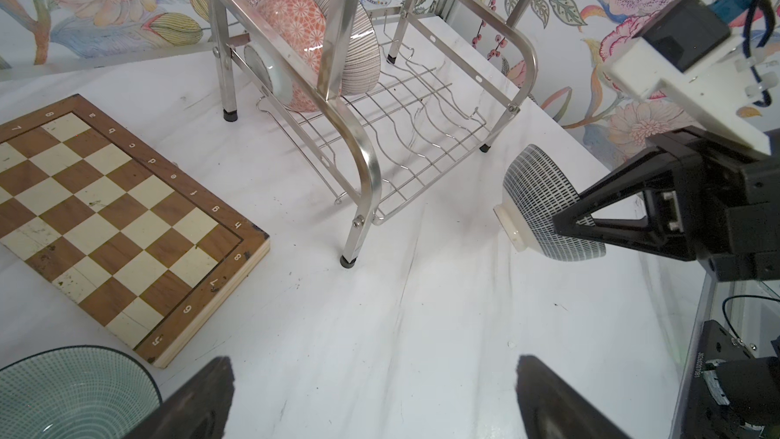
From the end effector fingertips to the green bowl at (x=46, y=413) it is 0.231 metres.
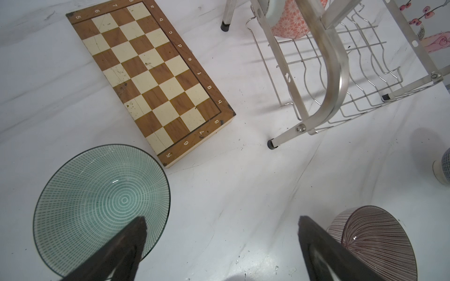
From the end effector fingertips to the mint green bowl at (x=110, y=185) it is 0.165 metres.
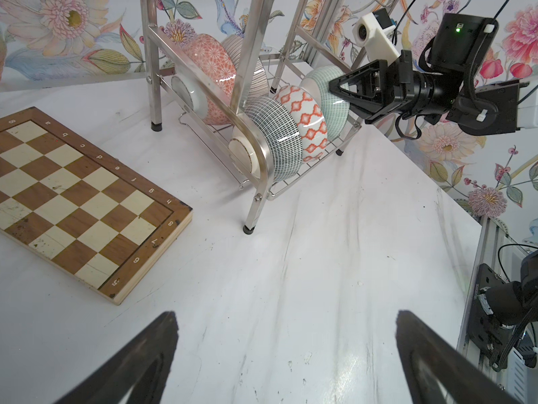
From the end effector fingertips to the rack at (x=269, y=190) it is 0.193 metres.
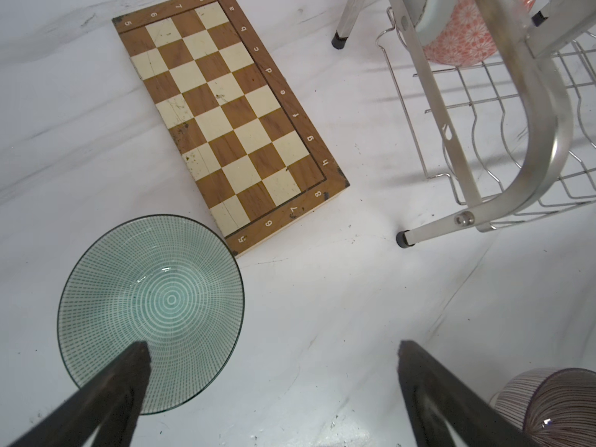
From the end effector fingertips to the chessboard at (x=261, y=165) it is 0.161 metres.
